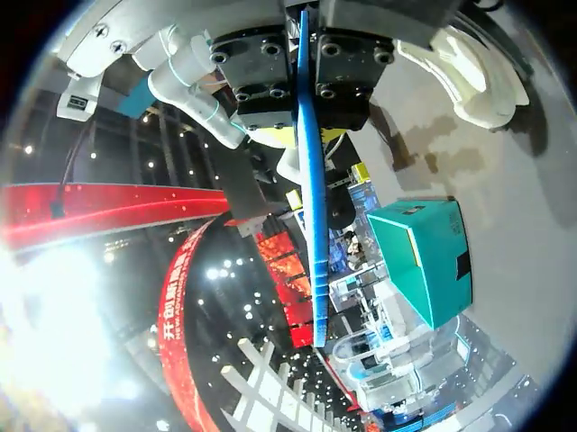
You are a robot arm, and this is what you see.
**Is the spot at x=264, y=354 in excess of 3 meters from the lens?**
yep

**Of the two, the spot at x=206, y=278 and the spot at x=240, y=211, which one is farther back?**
the spot at x=206, y=278

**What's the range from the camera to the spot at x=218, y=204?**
5.39 meters

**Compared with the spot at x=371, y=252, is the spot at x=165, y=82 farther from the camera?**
nope

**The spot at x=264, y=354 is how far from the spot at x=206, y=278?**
3.23 meters

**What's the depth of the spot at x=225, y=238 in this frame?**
6.05 meters

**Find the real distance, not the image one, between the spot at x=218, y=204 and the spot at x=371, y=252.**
5.03 meters

